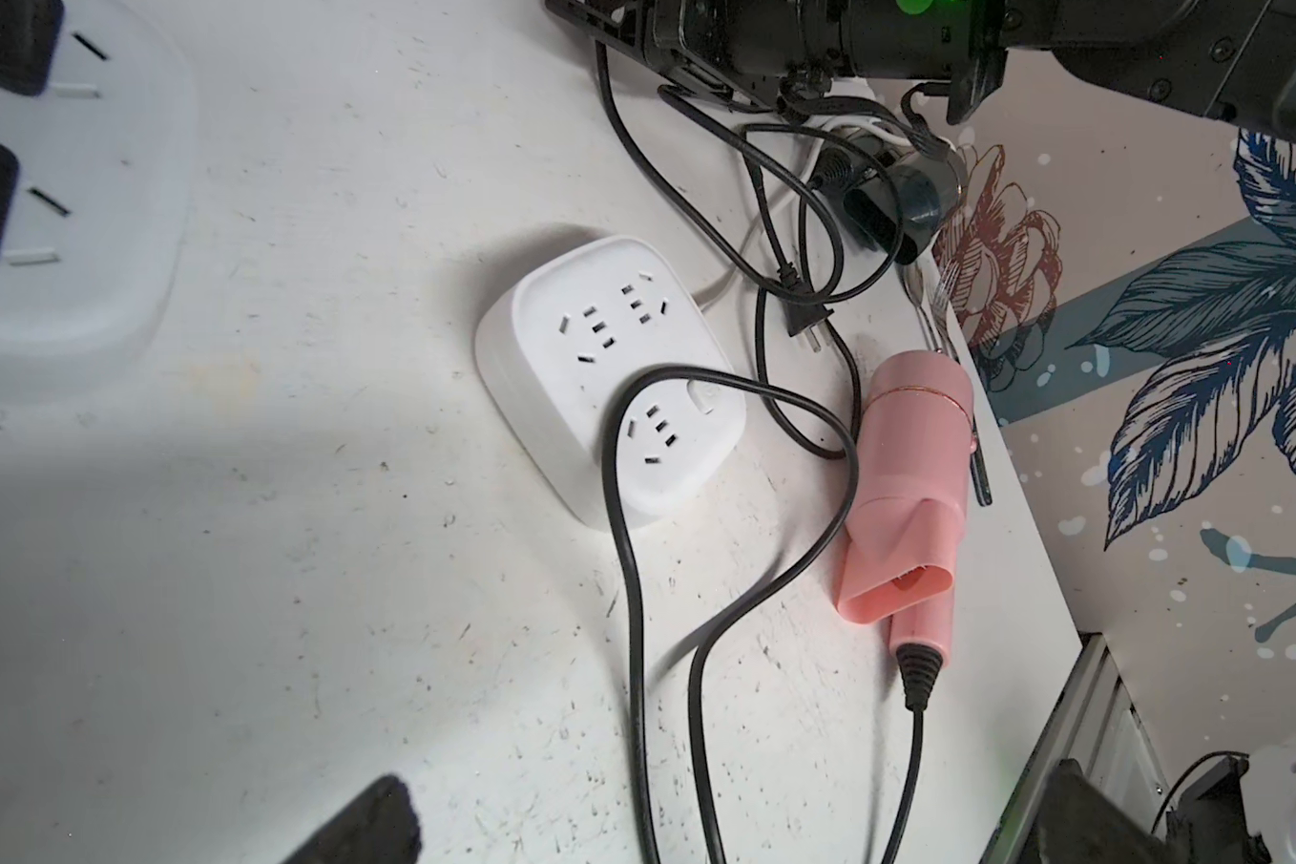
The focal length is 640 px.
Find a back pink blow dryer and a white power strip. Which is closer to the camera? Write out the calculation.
Back pink blow dryer: at (909, 517), depth ~ 32.5 cm
White power strip: at (31, 326), depth ~ 12.7 cm
Compare the depths: 12.7 < 32.5
Closer: white power strip
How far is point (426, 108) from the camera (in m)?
0.251
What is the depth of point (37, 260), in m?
0.132
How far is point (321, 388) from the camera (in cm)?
19.1
